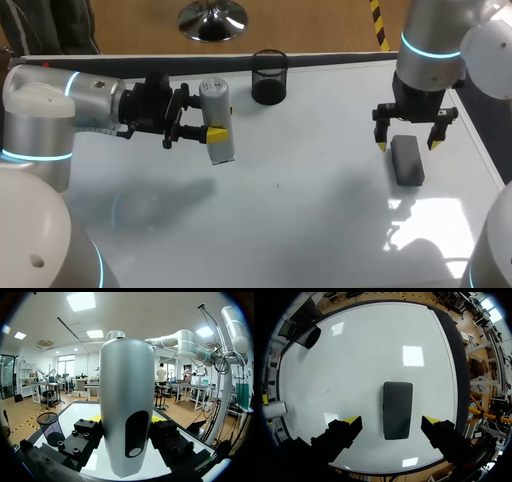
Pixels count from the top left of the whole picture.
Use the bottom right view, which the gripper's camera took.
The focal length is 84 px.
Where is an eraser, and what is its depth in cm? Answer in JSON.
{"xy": [397, 408], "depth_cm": 13.4}
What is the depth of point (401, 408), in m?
0.134
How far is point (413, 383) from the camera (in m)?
0.175
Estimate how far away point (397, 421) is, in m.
0.134
